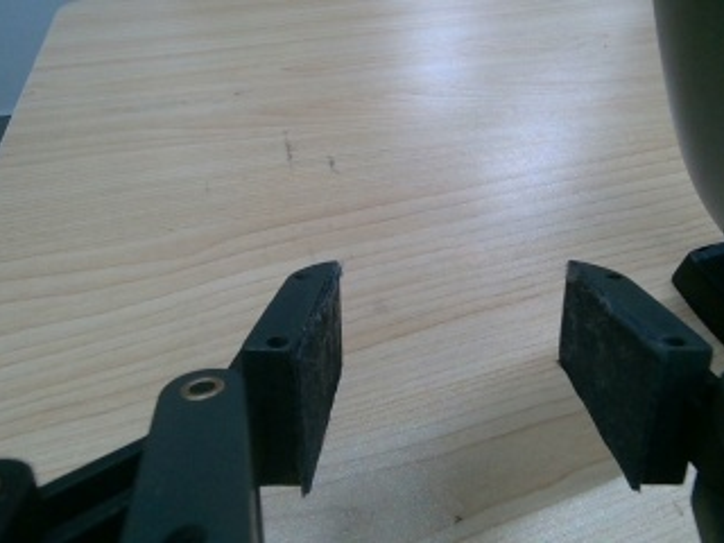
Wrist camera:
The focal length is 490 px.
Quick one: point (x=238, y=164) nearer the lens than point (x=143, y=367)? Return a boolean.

False

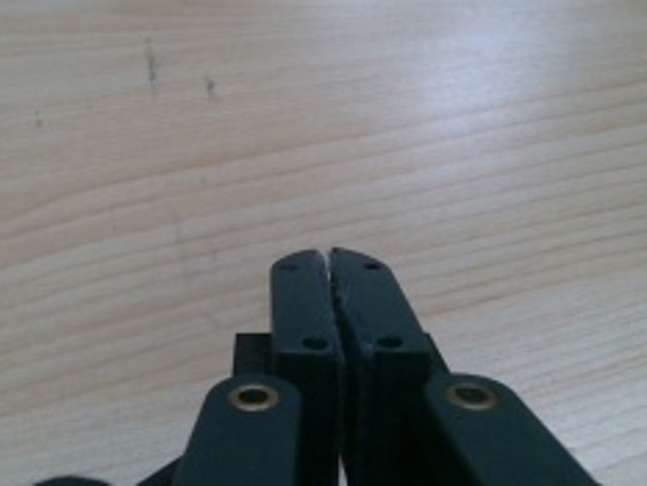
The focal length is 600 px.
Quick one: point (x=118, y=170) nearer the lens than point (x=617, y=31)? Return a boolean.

True

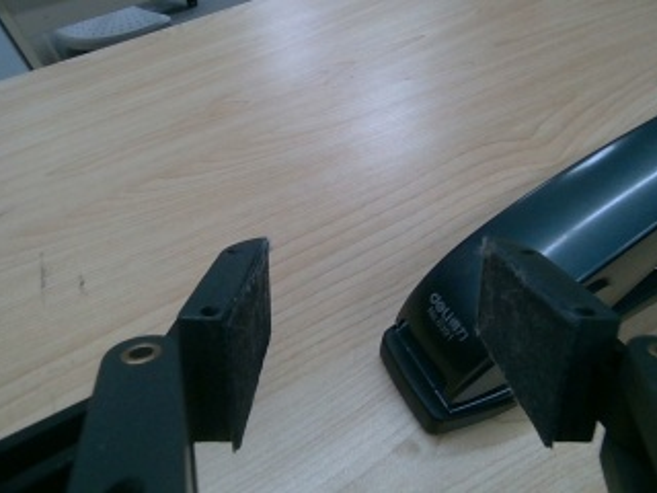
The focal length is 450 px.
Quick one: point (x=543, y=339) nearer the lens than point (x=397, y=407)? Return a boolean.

True

